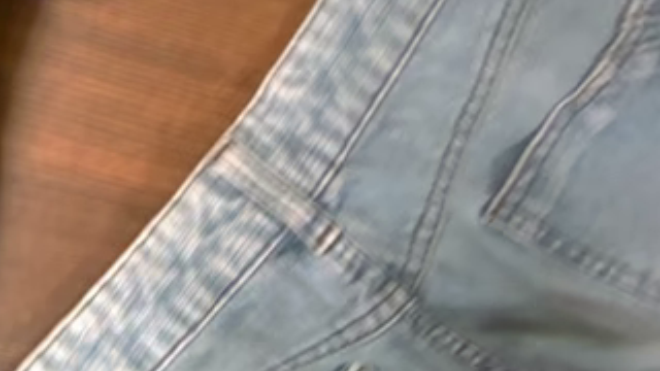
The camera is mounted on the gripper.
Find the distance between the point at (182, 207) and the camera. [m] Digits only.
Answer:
0.248
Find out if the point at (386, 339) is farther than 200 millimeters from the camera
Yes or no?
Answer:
Yes.
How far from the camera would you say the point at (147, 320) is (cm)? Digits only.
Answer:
25.0
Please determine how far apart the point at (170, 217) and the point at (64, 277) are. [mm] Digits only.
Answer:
46
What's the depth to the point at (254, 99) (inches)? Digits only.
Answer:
9.9
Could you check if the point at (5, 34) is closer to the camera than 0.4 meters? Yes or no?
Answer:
Yes.
